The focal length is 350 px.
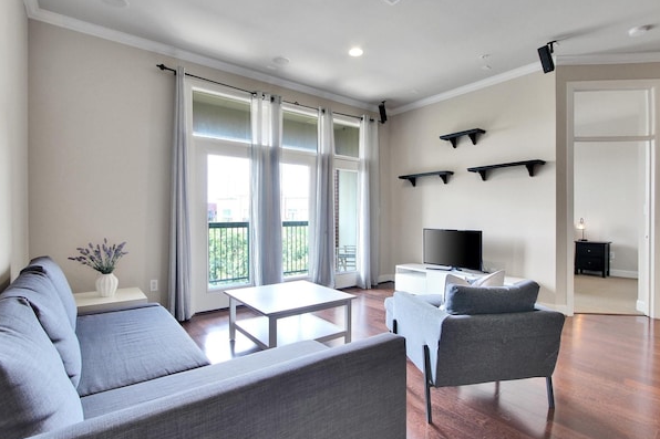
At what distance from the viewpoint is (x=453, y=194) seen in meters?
4.95

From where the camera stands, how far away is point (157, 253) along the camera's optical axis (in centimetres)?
365

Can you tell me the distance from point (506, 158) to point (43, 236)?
499 centimetres

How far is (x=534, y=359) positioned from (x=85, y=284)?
3.68 meters

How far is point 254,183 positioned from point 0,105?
94.2 inches

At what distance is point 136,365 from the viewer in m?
1.69

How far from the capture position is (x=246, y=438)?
0.92 m

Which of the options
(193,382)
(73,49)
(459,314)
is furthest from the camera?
(73,49)

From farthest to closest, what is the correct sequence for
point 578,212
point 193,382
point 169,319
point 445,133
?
1. point 578,212
2. point 445,133
3. point 169,319
4. point 193,382

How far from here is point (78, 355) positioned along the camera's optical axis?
5.05 ft

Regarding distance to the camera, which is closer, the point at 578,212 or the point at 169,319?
the point at 169,319

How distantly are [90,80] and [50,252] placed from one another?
1629 mm

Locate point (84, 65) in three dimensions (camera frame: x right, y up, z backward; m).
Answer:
(-2.28, 1.43, -3.27)

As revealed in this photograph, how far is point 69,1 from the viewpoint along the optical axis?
2906 mm

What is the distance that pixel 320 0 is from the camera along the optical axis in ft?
9.31

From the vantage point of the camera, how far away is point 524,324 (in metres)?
1.85

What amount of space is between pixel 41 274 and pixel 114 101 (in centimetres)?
210

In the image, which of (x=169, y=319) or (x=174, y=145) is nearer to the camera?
(x=169, y=319)

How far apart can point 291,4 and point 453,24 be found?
1.47m

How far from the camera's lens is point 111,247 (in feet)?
11.0

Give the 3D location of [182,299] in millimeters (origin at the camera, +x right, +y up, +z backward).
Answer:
(-1543, -834, -3637)

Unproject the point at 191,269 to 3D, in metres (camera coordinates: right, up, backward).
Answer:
(-1.49, -0.54, -3.75)
